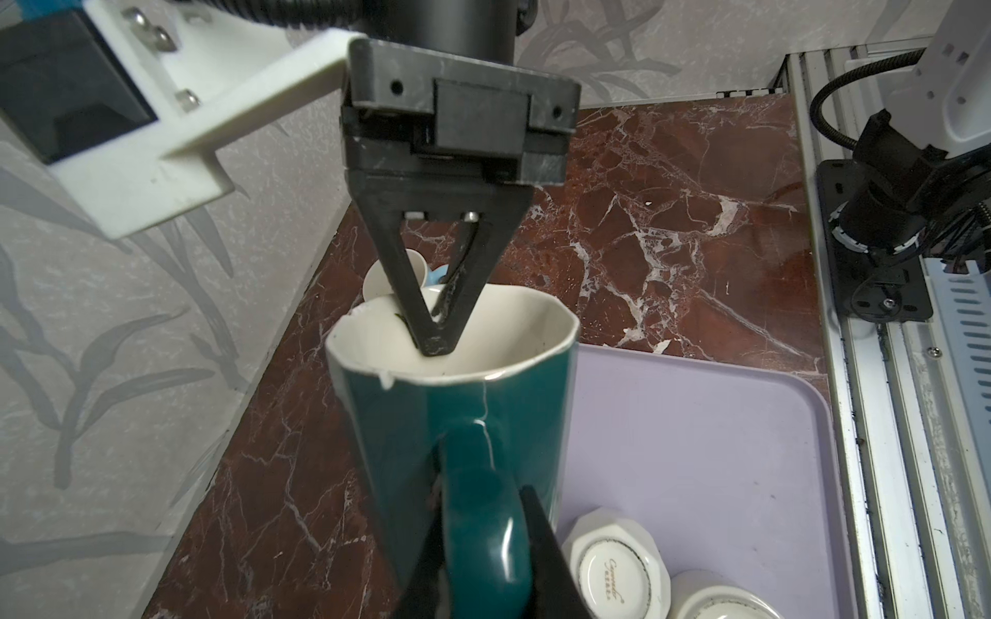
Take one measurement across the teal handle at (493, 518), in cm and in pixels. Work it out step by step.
Physical span ~ 1.6 cm
Edges: (442, 524), (524, 516)
Span in pixels = sqrt((524 - 442)**2 + (524 - 516)**2) = 82 px
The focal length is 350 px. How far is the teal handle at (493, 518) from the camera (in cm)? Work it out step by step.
Distance from the camera = focal length * physical span / span in pixels = 350 * 1.6 / 82 = 6.8 cm
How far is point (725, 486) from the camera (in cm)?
32.4
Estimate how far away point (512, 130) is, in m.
0.098
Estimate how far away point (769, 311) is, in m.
0.383
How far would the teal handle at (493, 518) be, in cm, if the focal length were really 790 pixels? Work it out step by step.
Distance from the camera = focal length * physical span / span in pixels = 790 * 1.6 / 82 = 15.4 cm
